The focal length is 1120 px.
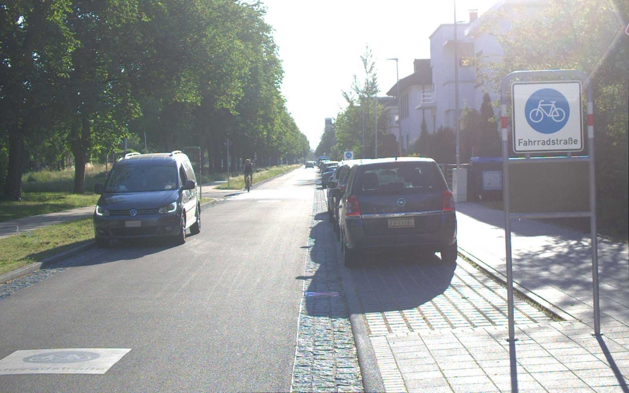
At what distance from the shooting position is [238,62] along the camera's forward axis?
47528mm

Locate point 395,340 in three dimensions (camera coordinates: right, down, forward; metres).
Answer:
(0.74, 1.31, 10.04)

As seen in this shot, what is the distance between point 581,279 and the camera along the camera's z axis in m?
13.7

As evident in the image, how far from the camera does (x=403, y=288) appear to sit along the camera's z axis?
46.9ft

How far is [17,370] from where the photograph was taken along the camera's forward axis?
869 cm

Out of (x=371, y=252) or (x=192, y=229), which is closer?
(x=371, y=252)

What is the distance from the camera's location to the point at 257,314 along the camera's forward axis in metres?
12.1

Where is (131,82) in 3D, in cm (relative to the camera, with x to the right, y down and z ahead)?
(-765, -462, 4749)

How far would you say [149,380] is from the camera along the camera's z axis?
27.6ft

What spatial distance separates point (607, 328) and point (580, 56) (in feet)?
49.1

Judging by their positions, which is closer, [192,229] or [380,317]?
[380,317]

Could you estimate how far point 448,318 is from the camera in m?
11.4

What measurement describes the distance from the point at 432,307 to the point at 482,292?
1.30 m

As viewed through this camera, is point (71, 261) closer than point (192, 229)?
Yes

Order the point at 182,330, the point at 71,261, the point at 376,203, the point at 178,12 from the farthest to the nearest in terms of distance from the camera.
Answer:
the point at 178,12 → the point at 71,261 → the point at 376,203 → the point at 182,330

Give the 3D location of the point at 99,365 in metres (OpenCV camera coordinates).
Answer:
(-1.70, 1.37, 8.97)

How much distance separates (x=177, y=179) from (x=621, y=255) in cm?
1108

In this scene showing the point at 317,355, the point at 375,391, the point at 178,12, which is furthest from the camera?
the point at 178,12

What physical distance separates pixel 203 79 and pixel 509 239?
88.2 ft

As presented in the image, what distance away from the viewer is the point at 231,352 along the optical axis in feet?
31.4

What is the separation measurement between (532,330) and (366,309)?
8.98ft

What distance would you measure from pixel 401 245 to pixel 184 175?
9166 millimetres

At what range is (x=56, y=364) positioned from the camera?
29.4 ft
